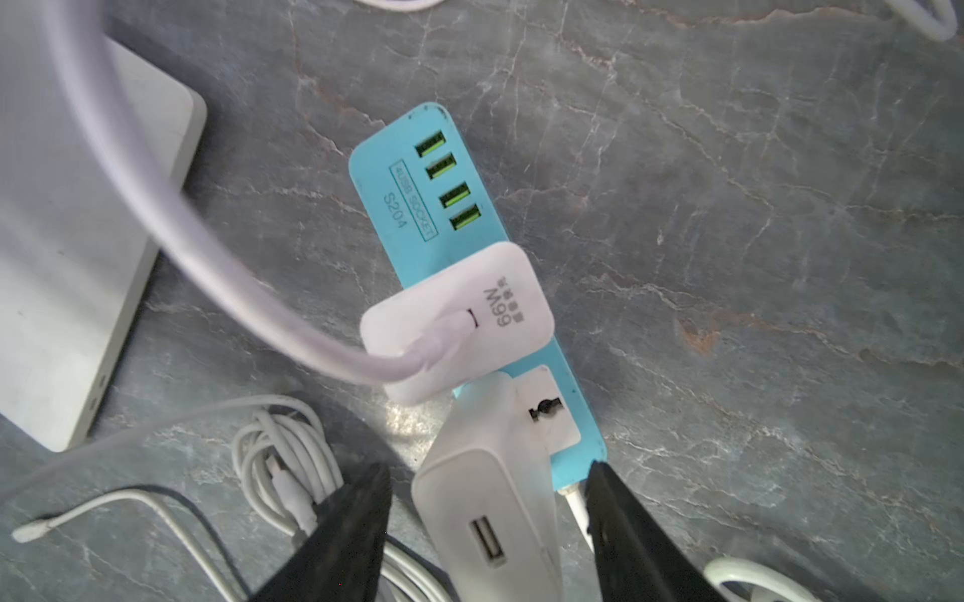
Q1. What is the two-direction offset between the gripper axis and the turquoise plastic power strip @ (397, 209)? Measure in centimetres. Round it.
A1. You'd move 4cm left and 5cm up.

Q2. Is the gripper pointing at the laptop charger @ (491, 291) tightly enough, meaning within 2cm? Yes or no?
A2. No

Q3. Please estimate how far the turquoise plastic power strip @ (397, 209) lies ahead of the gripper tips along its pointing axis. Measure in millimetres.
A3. 77mm or so.

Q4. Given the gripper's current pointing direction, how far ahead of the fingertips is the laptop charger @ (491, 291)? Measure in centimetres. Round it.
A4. It's 3cm.

